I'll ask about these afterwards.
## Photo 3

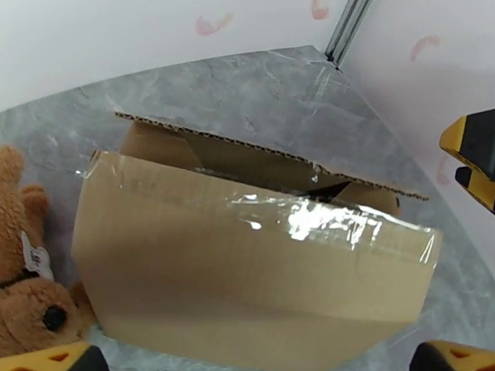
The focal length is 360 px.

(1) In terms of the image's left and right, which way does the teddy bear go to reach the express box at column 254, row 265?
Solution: right
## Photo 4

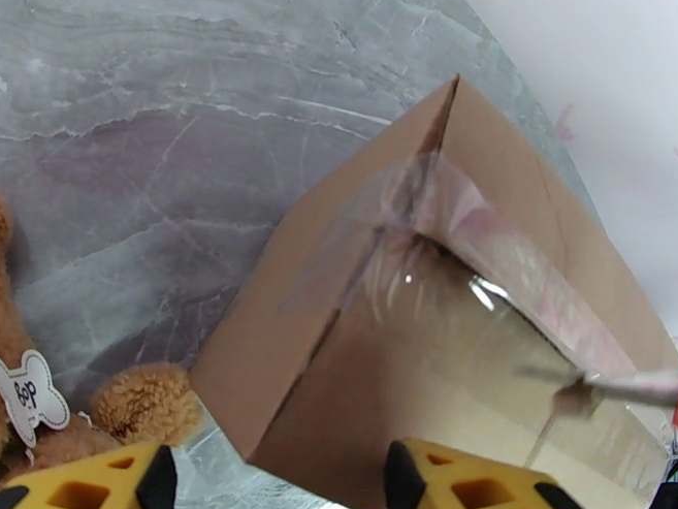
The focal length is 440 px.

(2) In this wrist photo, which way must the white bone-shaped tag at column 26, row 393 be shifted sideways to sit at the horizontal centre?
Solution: right
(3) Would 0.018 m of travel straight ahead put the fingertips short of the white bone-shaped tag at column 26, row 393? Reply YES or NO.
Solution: YES.
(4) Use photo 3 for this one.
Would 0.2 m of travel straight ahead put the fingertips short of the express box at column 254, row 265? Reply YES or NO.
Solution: NO.
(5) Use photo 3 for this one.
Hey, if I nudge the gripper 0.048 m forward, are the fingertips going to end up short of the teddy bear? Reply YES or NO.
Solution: YES.
